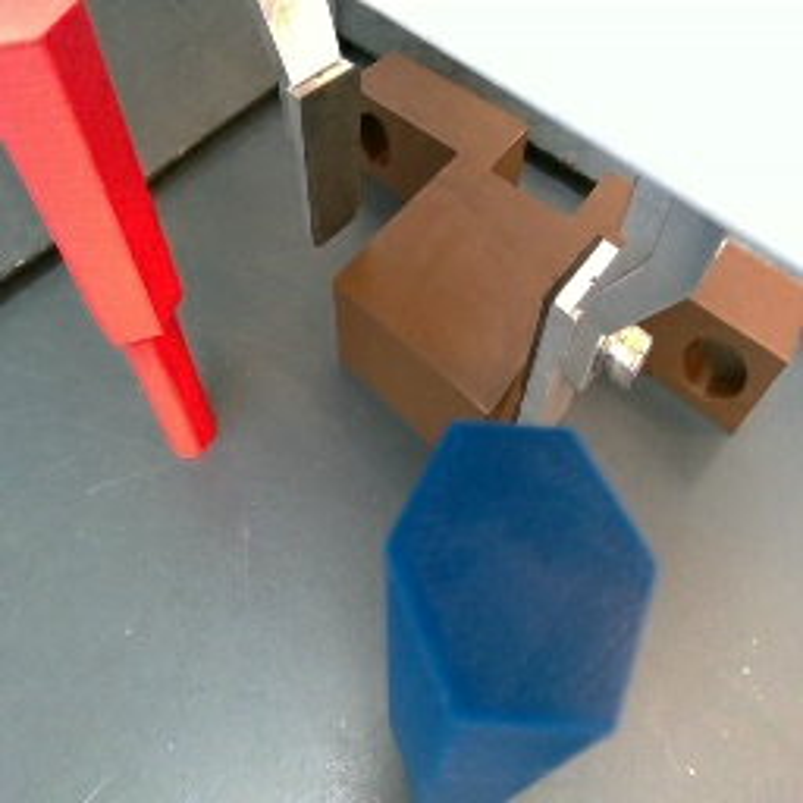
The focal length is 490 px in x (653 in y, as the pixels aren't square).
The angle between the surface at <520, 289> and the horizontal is 0°.
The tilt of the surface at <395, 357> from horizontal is 90°.
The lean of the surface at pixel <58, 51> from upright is 1°.
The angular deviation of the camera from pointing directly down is 36°.
